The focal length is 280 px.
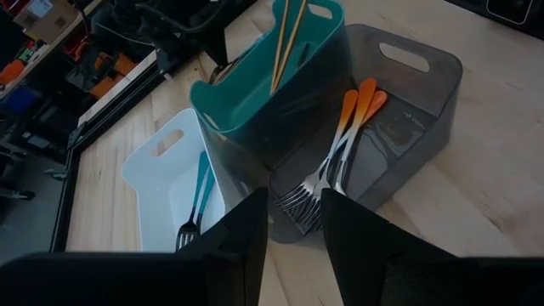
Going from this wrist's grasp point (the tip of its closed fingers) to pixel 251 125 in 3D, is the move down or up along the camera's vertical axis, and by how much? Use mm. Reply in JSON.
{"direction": "up", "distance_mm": 53}

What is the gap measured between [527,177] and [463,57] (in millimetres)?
143

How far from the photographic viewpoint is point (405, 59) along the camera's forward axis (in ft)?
0.877

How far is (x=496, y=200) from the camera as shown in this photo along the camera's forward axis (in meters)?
0.215

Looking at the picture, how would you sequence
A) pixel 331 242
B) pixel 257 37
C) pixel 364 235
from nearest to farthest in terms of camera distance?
pixel 364 235 < pixel 331 242 < pixel 257 37

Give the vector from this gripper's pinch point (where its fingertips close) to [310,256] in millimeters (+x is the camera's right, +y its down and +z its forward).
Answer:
(26, 79, 158)

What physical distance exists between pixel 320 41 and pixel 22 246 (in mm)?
3442

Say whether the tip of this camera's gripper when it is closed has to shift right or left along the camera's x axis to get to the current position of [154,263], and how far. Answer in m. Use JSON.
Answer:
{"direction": "left", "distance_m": 0.025}

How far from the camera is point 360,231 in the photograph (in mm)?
70

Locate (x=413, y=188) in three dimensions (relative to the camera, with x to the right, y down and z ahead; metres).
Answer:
(0.128, 0.030, 0.250)

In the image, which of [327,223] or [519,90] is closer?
[327,223]

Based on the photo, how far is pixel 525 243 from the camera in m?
0.194

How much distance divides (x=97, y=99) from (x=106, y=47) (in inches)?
19.61

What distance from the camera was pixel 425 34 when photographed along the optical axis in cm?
32.7

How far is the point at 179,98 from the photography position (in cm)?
55.6

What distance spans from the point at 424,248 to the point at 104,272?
6.2 cm

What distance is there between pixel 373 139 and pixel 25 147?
3526 mm

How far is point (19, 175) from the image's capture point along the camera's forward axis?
3.570 metres

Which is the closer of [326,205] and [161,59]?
[326,205]

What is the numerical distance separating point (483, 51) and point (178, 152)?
38.9 cm

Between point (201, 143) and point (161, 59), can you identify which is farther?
point (161, 59)

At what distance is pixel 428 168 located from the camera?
0.252m

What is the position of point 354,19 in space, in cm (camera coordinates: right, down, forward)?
(12.0, -20.0, 40.3)

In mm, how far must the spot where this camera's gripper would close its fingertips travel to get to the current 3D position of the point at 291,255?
188

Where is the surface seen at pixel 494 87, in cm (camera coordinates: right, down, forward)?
(20.9, -6.4, 25.8)

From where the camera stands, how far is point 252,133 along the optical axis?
1.022 feet

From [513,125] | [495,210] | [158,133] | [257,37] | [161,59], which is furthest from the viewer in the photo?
[161,59]
